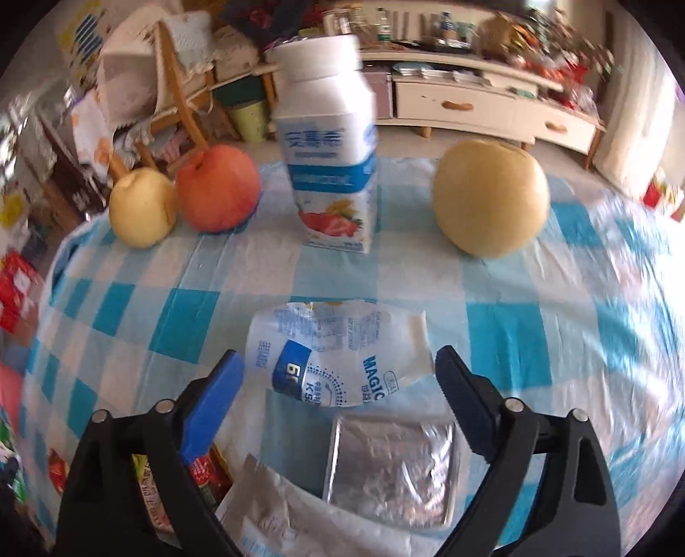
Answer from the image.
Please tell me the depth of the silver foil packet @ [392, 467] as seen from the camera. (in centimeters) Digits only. 9.0
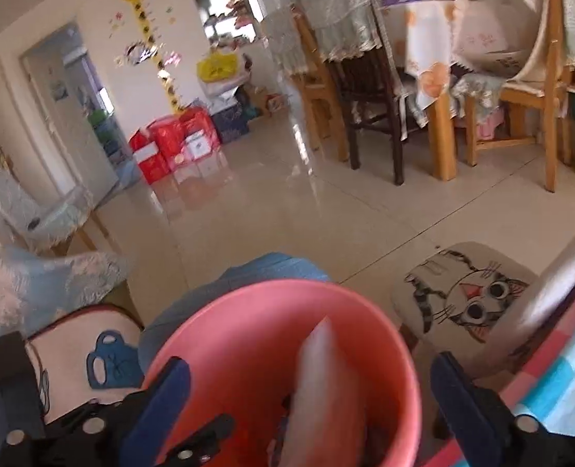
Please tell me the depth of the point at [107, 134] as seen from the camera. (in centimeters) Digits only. 347.0
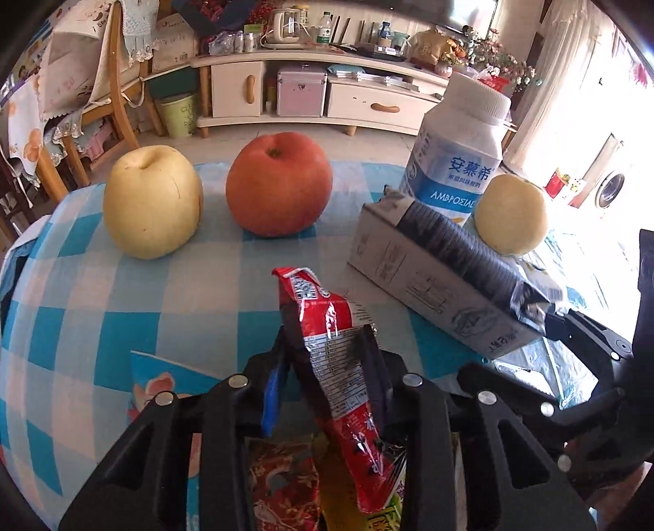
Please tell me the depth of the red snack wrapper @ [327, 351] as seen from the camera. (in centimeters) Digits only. 10.4
